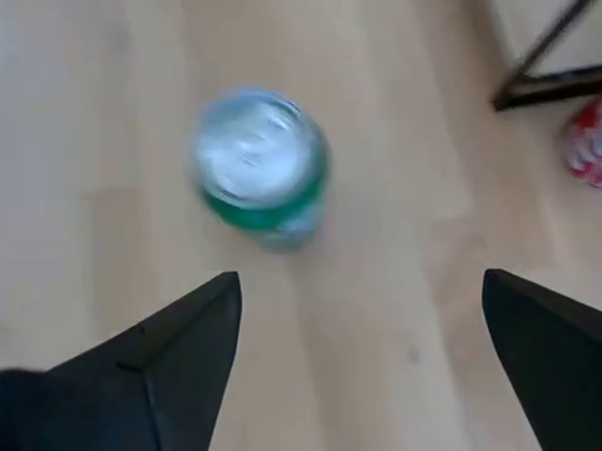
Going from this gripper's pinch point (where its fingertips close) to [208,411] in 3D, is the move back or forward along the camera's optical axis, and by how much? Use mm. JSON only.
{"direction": "back", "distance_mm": 22}

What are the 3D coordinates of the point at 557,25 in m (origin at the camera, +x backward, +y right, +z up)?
(-0.218, 0.143, 0.112)

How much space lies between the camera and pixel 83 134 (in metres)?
0.32

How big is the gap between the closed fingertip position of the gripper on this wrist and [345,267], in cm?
18.0

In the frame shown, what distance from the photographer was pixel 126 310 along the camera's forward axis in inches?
11.25

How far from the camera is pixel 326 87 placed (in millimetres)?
318

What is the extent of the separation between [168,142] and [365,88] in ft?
0.52

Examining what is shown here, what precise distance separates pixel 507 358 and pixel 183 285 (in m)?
0.24

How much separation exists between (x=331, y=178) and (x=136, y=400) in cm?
25.3

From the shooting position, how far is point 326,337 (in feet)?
0.91

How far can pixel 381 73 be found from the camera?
319 mm

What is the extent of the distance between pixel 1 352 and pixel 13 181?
12.3 centimetres

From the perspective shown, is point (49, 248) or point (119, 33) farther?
point (119, 33)

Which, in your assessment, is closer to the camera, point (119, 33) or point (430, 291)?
point (430, 291)

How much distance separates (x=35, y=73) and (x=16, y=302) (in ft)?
0.58

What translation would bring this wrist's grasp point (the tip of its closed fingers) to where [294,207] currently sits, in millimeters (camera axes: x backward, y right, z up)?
(-79, -19, 27)

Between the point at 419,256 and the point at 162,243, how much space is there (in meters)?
0.18

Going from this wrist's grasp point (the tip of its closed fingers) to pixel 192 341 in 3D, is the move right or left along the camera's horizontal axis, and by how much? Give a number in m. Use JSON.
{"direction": "left", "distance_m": 0.036}

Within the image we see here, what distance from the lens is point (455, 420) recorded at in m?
0.26

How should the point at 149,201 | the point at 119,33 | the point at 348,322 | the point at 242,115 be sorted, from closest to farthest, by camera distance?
the point at 242,115 < the point at 348,322 < the point at 149,201 < the point at 119,33

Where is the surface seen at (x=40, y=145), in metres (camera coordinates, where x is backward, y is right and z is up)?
(-0.314, -0.196, 0.060)

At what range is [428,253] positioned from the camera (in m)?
0.29

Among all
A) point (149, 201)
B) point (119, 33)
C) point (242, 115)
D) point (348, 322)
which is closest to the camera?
point (242, 115)

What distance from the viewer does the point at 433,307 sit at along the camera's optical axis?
0.28 m

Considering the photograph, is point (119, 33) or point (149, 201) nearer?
point (149, 201)

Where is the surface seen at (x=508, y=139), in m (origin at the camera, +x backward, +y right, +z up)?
(-0.303, 0.160, 0.066)

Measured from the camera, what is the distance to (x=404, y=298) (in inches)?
11.06
